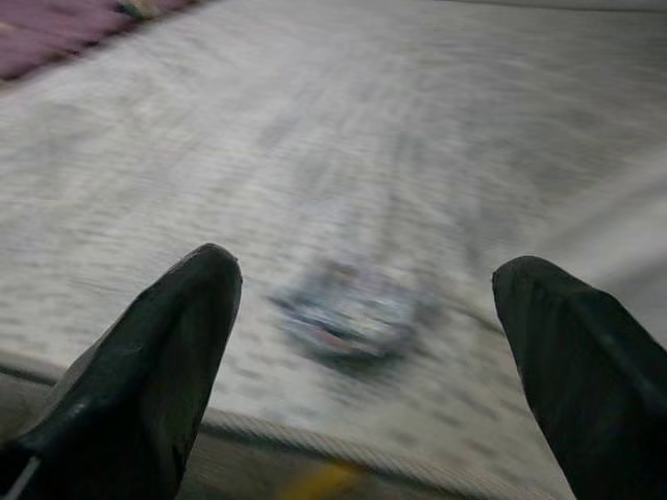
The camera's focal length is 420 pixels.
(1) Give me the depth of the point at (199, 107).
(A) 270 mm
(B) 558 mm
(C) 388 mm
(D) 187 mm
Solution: (B) 558 mm
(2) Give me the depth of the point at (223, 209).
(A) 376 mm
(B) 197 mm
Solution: (A) 376 mm
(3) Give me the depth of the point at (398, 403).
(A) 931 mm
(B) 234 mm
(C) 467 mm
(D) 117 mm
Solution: (B) 234 mm
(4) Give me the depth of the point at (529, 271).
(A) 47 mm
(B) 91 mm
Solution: (B) 91 mm
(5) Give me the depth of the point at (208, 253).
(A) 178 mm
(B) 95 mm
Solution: (B) 95 mm
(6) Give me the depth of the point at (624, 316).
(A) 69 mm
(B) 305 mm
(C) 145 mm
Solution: (A) 69 mm
